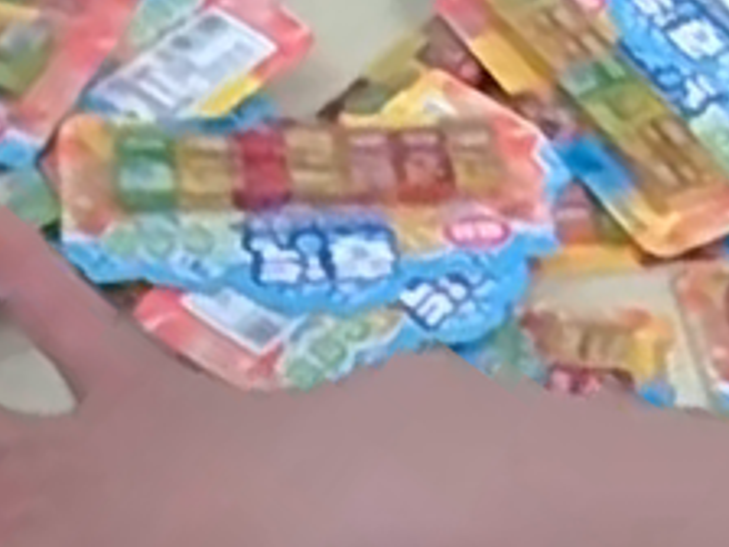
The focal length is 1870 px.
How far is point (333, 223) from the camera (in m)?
0.56
